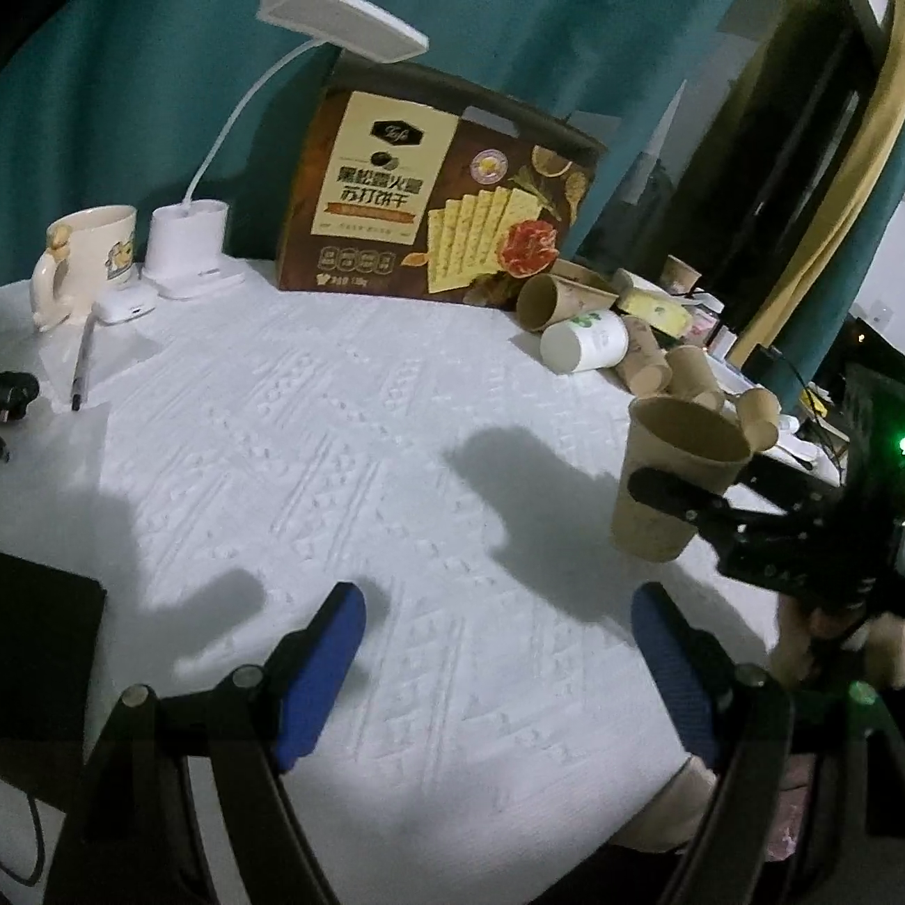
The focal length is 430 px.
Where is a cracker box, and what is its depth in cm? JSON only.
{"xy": [431, 195], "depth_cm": 36.9}
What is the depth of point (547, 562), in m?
0.254
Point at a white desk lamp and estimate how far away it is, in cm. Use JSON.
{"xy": [188, 244], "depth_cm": 28.9}
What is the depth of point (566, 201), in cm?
44.0
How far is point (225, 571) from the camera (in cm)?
16.7
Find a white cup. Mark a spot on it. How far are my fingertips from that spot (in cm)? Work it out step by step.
Where the fingertips would meet: at (495, 585), depth ≈ 13.1 cm
White cup: at (585, 342), depth ≈ 41.7 cm
Forward = object depth - fingertip depth = 41.7 - 13.1 = 28.6 cm
Right of the fingertips ≈ 9.1 cm
Down from the fingertips ≈ -16.9 cm
Distance = √(forward² + right² + down²) = √(28.6² + 9.1² + (-16.9)²) = 34.4 cm
